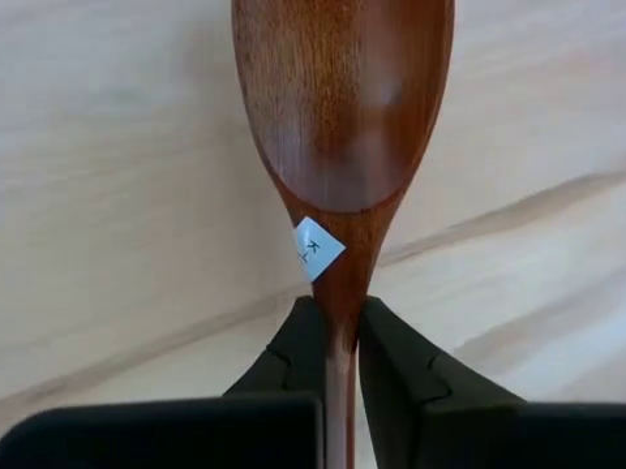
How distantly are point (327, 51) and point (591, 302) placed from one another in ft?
0.560

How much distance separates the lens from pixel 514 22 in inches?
5.51

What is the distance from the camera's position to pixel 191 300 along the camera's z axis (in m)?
0.115

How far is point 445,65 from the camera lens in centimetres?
8.2

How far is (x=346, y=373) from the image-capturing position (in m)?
0.093

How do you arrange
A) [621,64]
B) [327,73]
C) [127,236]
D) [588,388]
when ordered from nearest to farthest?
[327,73] → [127,236] → [621,64] → [588,388]

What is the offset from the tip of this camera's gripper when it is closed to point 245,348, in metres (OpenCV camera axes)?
(-0.027, 0.014, 0.015)

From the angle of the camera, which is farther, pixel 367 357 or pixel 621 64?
pixel 621 64

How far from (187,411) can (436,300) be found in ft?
0.417

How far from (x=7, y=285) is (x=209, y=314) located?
49mm

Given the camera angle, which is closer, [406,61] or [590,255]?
[406,61]

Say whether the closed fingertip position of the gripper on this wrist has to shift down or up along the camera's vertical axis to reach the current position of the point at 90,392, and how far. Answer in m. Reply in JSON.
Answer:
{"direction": "down", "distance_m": 0.022}

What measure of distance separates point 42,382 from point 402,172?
0.334 ft

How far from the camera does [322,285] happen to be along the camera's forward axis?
0.305 feet

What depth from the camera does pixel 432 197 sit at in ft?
0.460

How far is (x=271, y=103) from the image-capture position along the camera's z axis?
0.083 meters

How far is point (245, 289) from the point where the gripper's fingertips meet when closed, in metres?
0.029

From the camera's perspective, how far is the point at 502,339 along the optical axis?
0.549 ft

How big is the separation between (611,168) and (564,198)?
1.07 inches

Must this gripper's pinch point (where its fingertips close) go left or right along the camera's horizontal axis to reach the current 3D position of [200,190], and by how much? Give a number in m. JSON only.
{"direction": "left", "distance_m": 0.036}

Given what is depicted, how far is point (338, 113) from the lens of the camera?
8.2 cm

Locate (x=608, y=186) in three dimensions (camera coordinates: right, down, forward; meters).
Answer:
(0.120, -0.019, 0.174)

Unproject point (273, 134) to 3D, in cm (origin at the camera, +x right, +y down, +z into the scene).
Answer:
(-0.8, -2.0, 8.4)

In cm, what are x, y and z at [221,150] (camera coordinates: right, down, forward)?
(-2.4, -2.2, 11.0)

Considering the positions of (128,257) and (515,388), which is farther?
(515,388)

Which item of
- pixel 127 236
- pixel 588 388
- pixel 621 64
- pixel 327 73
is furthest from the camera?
pixel 588 388

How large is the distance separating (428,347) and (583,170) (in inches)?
5.17
